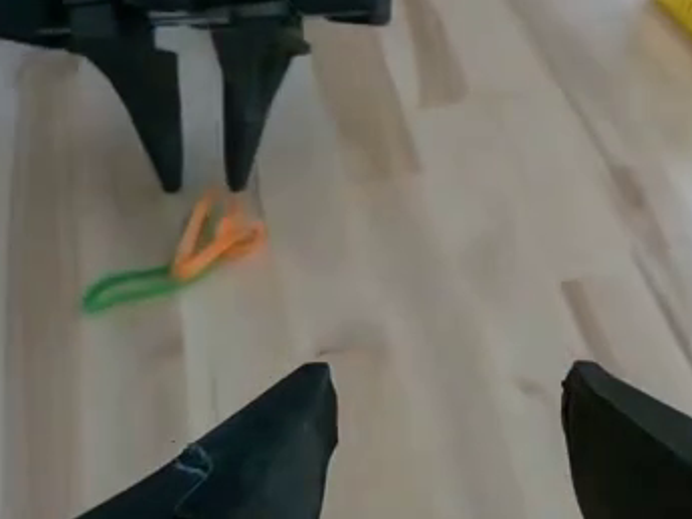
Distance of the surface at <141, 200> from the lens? Looks like 13.5 inches.
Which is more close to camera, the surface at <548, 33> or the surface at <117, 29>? The surface at <117, 29> sits closer.
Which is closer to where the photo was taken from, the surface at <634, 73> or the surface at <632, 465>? That's the surface at <632, 465>.
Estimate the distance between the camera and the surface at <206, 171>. Looks like 13.9 inches.
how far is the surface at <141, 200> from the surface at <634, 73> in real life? Just about 11.7 inches.
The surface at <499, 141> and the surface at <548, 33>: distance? Approximately 4.1 inches.
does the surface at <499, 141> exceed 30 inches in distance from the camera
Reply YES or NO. NO
